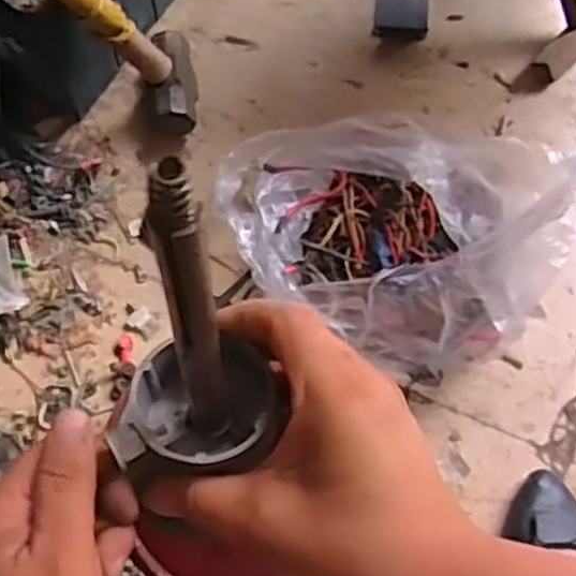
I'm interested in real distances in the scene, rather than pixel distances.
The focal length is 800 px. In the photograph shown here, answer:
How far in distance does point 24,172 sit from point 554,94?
1.899 feet

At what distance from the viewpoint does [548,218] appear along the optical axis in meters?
0.62

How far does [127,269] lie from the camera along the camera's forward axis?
0.81m

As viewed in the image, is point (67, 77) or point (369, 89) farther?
point (369, 89)

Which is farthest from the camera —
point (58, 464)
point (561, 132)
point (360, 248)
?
point (561, 132)

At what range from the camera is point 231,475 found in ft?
1.00

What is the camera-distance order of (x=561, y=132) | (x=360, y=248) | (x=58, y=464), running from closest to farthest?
(x=58, y=464) < (x=360, y=248) < (x=561, y=132)

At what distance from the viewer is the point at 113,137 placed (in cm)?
87.0

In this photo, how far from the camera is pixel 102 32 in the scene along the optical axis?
29.27 inches

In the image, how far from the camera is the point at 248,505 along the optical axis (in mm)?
291

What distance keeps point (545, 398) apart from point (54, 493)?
60.4 cm

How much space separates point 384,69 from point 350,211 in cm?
20.9

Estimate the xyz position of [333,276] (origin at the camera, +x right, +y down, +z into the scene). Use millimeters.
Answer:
(43, -12, 782)

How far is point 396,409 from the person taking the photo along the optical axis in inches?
11.72

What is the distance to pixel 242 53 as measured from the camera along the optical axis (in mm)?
907

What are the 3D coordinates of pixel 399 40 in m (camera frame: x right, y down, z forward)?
(0.126, -0.282, 0.914)

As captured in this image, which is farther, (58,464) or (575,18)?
(575,18)

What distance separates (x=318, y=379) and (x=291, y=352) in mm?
17

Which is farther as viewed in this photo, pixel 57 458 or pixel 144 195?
pixel 144 195

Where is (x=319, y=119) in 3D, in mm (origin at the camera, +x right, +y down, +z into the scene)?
(34, -187, 887)

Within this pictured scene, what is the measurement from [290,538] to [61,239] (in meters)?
0.61

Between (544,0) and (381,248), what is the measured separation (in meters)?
0.41

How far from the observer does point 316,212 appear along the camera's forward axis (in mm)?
796
